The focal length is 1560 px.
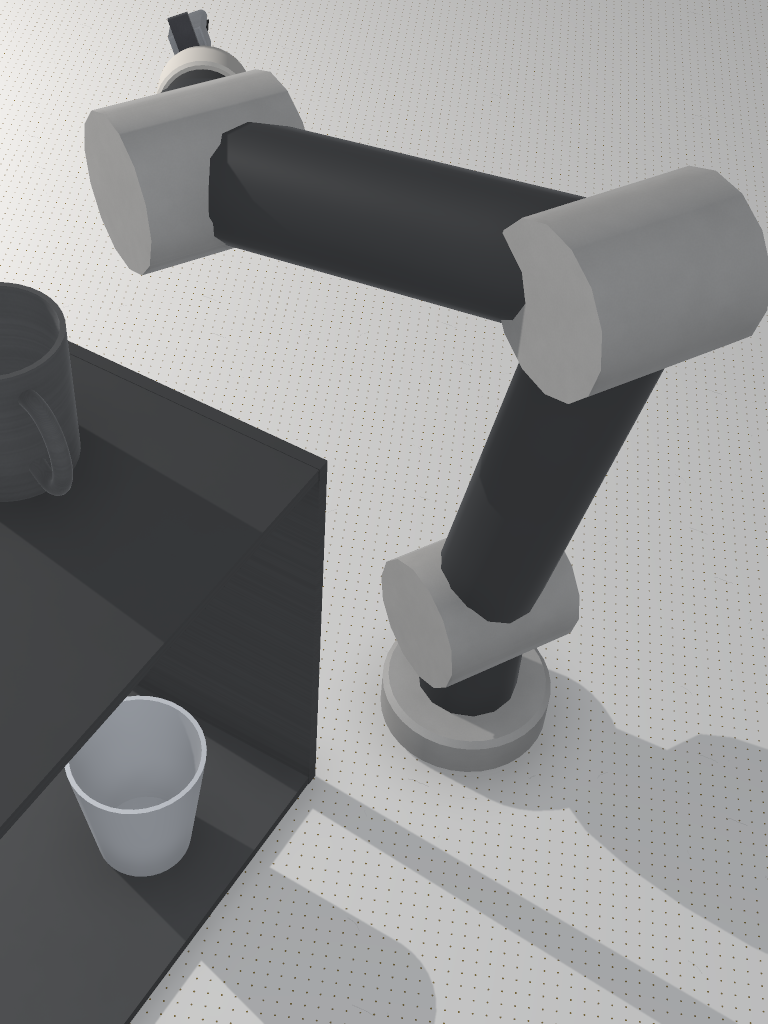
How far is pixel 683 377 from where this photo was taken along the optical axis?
1.37 meters

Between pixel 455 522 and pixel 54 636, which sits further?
pixel 455 522

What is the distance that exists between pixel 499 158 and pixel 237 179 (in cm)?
82.0

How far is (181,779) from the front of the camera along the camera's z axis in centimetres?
101.1

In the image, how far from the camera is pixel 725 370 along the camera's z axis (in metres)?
1.38

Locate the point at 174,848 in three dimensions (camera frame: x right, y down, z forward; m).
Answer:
(-0.133, 0.213, 0.986)

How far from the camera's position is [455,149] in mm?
1592

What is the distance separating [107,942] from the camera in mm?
969

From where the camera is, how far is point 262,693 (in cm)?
102.0

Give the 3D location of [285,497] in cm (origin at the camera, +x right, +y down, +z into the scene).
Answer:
(-5.2, -0.8, 82.5)

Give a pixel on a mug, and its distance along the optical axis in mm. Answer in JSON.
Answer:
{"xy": [35, 397], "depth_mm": 758}

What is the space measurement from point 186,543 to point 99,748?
245 millimetres

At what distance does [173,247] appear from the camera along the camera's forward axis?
2.726 feet

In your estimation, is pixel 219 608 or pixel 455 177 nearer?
pixel 455 177

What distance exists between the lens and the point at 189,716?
3.190ft

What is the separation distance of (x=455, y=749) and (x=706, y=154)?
2.687ft

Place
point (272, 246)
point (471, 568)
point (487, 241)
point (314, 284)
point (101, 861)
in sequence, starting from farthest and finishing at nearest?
point (314, 284) > point (101, 861) > point (471, 568) > point (272, 246) > point (487, 241)

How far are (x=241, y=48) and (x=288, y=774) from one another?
943 mm
